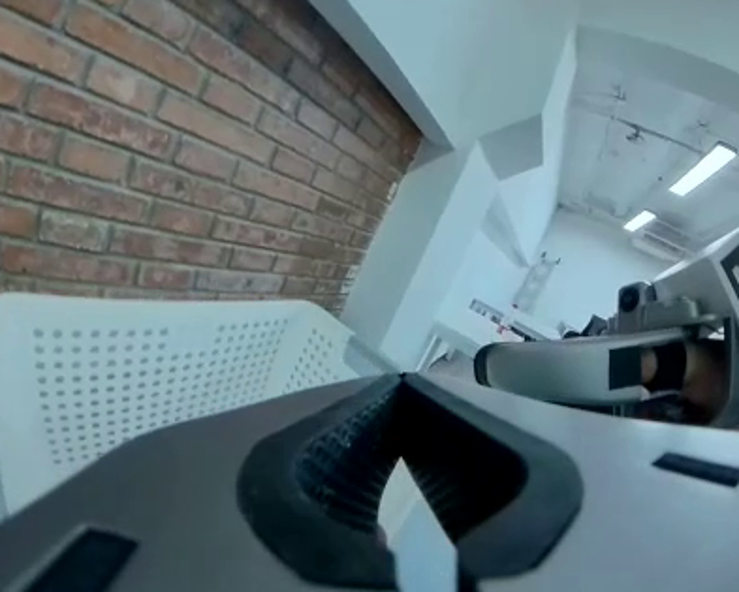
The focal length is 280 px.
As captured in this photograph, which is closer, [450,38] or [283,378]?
[283,378]

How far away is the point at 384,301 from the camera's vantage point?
952 mm

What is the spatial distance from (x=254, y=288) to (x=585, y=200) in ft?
19.925

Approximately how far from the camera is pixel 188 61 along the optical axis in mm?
317

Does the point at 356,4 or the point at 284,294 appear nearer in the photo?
the point at 356,4

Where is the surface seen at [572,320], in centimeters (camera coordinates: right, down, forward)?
(438.8, 70.2, 538.6)

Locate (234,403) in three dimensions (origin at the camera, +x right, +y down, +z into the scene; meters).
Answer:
(-0.186, 0.152, 0.381)

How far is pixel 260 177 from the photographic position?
54.1 cm

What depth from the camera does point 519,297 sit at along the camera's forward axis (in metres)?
6.039

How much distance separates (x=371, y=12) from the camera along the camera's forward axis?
33.9 centimetres

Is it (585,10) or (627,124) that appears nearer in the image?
(585,10)

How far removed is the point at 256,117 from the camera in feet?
1.505

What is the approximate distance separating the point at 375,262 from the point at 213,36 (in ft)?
2.522

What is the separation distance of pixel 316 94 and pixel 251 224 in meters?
0.320

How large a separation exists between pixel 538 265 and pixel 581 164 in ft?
9.509

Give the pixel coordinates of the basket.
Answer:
[140,365]

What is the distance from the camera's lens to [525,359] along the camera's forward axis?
118mm

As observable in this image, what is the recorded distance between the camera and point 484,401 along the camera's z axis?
8.9 cm
